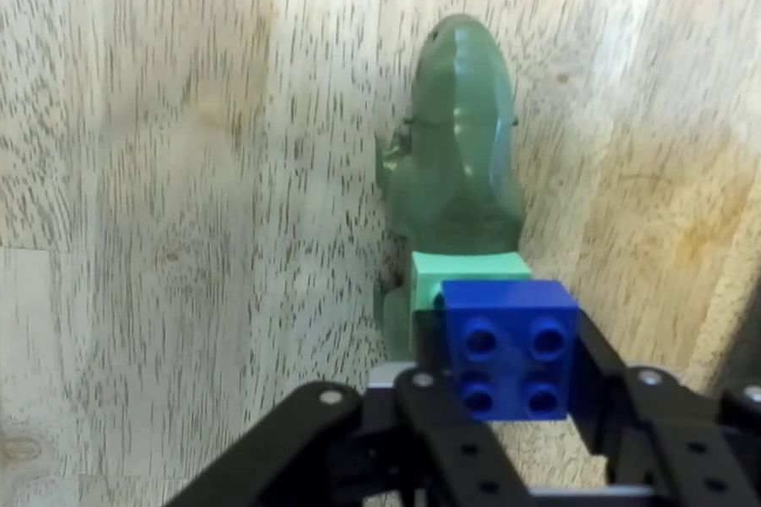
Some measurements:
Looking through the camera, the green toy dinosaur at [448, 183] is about 18 cm away.
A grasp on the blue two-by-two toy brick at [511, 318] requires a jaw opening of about 3 cm.
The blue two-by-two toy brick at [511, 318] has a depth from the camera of 15 cm.
